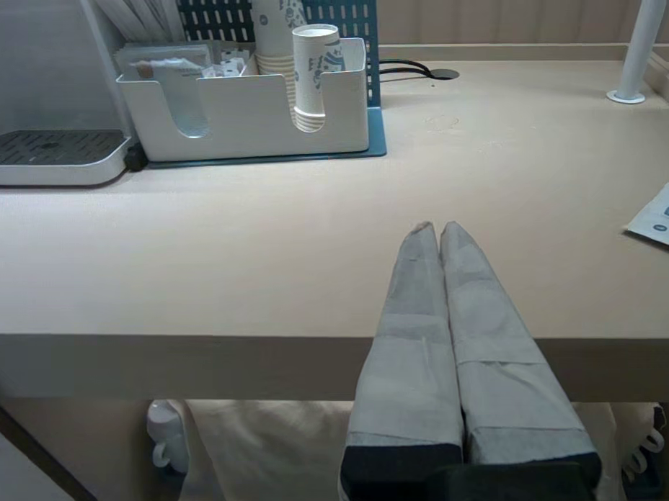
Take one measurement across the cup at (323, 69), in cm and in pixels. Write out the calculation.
Actual size ≈ 5.8 cm
Edge pixels: (295, 71), (345, 68)
Size in the image = √((345 - 295)² + (71 - 68)²) = 50 px
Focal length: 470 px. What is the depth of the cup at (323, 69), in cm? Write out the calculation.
Depth = focal length · actual size / size in the image = 470 · 5.8 / 50 = 54.5 cm
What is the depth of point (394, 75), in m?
0.830
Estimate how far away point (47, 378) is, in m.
0.425
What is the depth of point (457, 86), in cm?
79.2
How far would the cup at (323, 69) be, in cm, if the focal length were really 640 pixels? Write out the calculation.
Depth = focal length · actual size / size in the image = 640 · 5.8 / 50 = 74.2 cm
